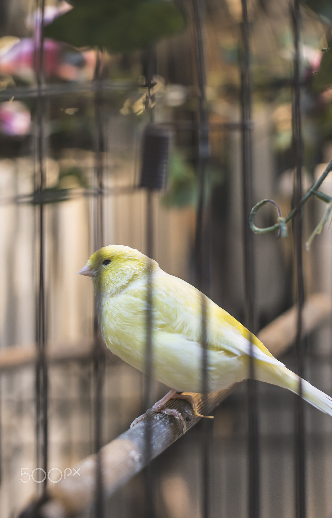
Prompt: How wide is the dark hanging object in cage at [155, 156], for grasping purposes? Tell me briefly.
Response: 0.5 in or so.

Prompt: depth of the dark hanging object in cage at [155, 156]
Tell me briefly.
Response: About 9.7 in from the camera.

Prompt: What is the longest dimension of the dark hanging object in cage at [155, 156]? Tell me briefly.
Response: It comes to about 1.3 in.

